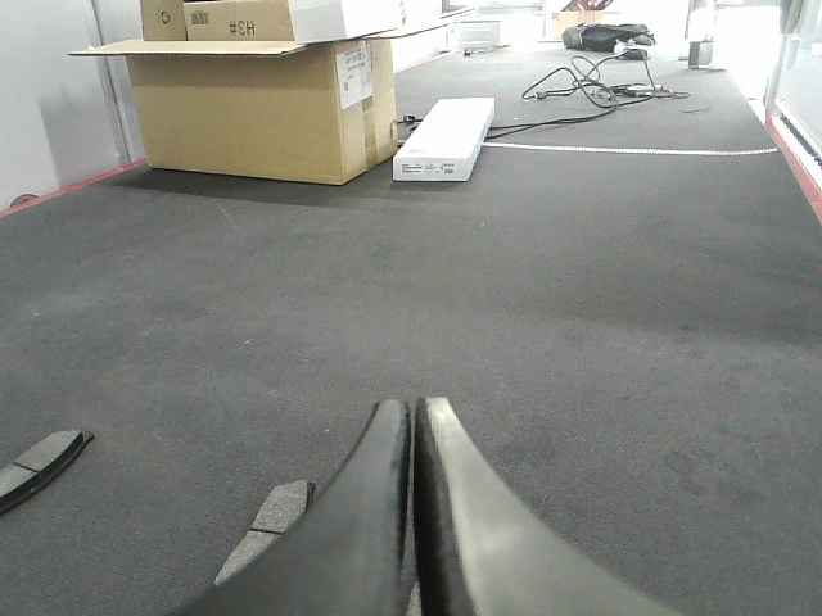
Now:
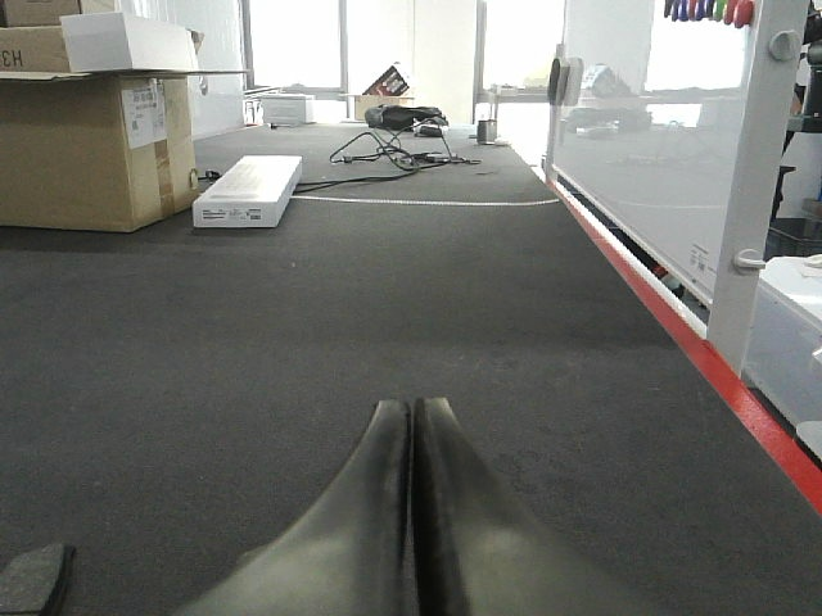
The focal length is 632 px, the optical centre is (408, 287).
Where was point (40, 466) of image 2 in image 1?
[285, 410]
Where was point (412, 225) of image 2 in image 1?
[605, 179]
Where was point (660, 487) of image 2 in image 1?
out of view
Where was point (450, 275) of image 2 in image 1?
[640, 243]
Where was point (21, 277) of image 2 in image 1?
[258, 230]
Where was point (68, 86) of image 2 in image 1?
[293, 57]
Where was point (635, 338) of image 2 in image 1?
out of view
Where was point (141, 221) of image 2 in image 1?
[350, 174]
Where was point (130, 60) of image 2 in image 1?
[344, 30]
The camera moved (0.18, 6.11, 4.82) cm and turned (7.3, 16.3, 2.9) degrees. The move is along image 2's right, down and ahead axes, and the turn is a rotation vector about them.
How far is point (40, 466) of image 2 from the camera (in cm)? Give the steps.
Match in image 1: (285, 410)
Lens distortion: small
Without the rotation = (285, 410) rotated by (-7.3, -16.3, -2.9) degrees = (83, 527)
Disparity in y = 527 − 466 = 61 px
Pixels from centre = 527 − 287 = 240 px
Depth = (focal length × move down − pixels from centre × move ahead) / disparity = (632 × 6.11 − 240 × 4.82) / 61 = (3861.52 − 1156.8) / 61 = 2704.72 / 61 = 44.3 cm
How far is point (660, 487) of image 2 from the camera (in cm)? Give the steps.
Match in image 1: out of view, so can't triangulate
Depth by eye ≈ 42.0 cm
